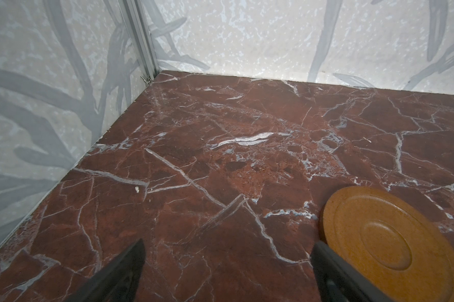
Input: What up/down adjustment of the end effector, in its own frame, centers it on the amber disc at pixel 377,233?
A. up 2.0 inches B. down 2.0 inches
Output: B
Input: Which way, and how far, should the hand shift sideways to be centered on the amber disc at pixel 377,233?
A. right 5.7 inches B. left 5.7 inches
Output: A
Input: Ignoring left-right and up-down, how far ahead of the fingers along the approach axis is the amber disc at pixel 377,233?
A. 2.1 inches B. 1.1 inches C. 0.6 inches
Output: A
